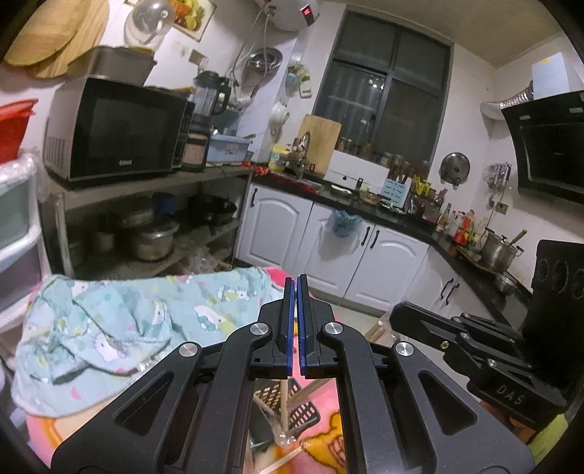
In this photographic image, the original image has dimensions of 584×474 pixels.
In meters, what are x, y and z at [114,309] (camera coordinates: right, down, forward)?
(-0.353, 0.155, 0.326)

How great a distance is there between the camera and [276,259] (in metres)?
1.558

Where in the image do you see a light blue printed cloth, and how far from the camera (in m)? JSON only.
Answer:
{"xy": [110, 328], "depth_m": 0.286}

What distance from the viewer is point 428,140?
63.94 inches

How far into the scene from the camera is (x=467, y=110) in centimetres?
135.2

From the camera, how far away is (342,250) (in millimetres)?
1422

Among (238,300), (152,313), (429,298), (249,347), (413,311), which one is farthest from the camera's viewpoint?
(429,298)

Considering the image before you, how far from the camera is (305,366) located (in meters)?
0.062

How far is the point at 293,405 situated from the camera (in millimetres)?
249

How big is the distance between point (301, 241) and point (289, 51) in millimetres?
1476

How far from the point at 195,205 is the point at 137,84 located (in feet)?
2.971

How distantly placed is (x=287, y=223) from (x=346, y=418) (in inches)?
55.71

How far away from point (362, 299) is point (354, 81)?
191.3 centimetres

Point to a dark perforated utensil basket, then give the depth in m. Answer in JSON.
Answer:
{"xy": [292, 405], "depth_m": 0.250}

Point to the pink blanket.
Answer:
[321, 441]

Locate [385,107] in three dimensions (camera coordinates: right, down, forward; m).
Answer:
(0.852, -1.130, 1.686)

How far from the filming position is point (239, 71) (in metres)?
1.304

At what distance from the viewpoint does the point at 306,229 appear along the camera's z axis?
143.6cm

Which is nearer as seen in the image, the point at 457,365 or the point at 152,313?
the point at 457,365

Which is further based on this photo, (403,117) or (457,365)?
(403,117)
